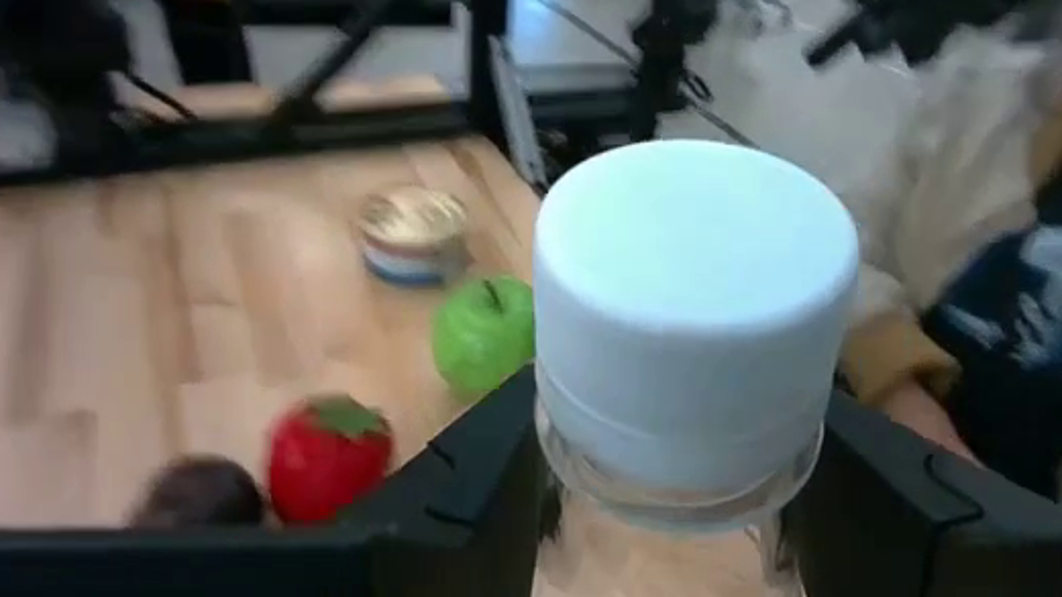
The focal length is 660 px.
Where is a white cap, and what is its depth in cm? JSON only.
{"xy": [700, 253], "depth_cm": 6.8}
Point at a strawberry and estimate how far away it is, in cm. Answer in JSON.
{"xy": [333, 439], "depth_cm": 32.3}
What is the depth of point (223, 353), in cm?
43.4
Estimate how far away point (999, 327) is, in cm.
56.0
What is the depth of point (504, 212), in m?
0.62
